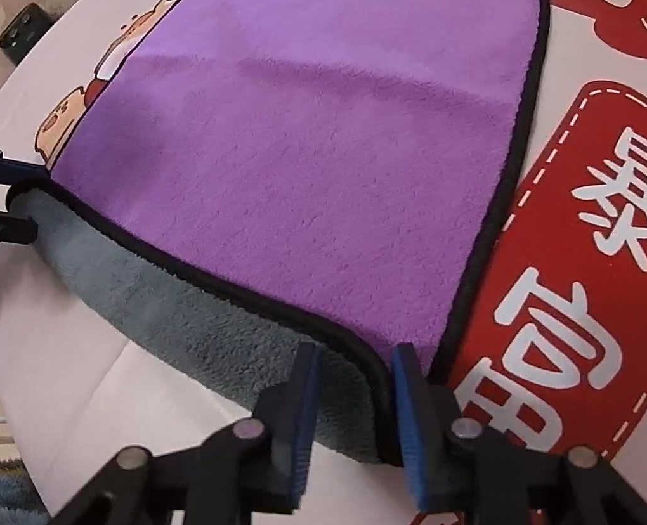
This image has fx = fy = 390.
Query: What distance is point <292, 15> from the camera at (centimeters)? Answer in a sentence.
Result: That's 21.0cm.
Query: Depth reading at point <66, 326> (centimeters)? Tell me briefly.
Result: 18.9cm from the camera.
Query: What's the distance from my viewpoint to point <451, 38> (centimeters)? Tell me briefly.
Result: Close to 17.2cm.
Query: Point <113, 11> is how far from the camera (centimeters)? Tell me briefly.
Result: Looks like 32.2cm.
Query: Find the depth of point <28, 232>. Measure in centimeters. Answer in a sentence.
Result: It's about 18.6cm away.
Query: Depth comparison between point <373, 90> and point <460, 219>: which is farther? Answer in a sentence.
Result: Point <373, 90> is more distant.
